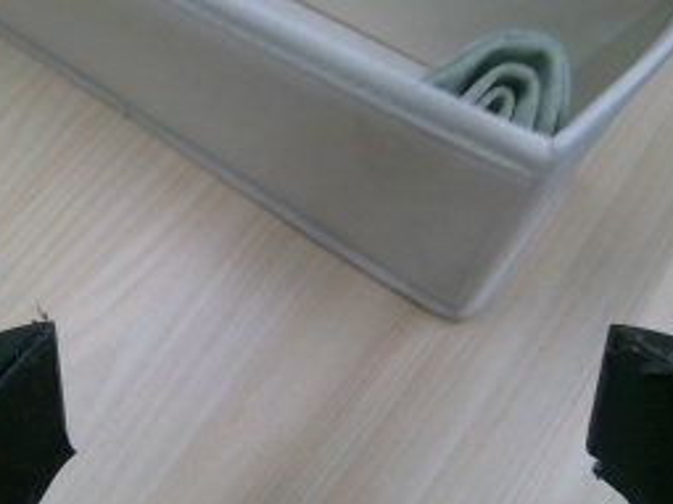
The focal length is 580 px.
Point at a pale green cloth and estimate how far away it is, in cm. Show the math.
Location: (505, 72)
Edges: (463, 50), (568, 94)
Apparent size = √((568 − 463)² + (94 − 50)²) = 114 px
Real size ≈ 3.3 cm
Distance = focal length × real size / apparent size = 580 × 3.3 / 114 = 16.8 cm
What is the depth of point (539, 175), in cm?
14.3
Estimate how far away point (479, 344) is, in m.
0.23
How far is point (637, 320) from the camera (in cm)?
23.1
